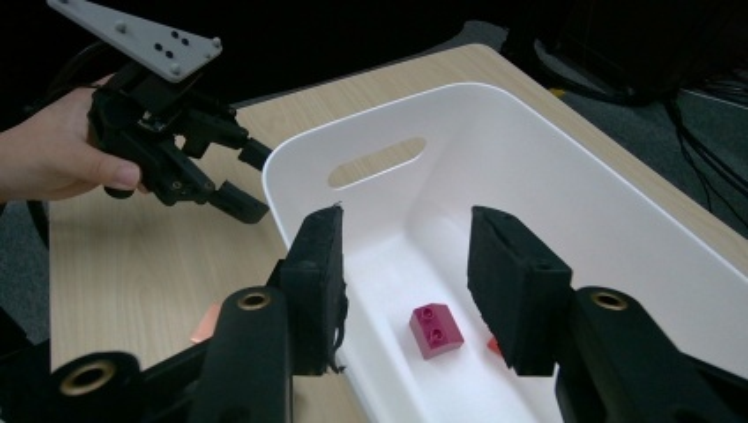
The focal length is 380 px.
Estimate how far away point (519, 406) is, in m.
0.275
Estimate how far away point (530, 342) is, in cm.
7.5
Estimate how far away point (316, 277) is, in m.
0.071
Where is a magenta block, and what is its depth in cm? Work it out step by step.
Pixel: (434, 328)
Edges: (425, 305), (444, 352)
Span in the image = √((444 - 425)² + (352 - 305)²) = 51 px
True span ≈ 3.7 cm
Depth = focal length × true span / span in the image = 380 × 3.7 / 51 = 27.6 cm
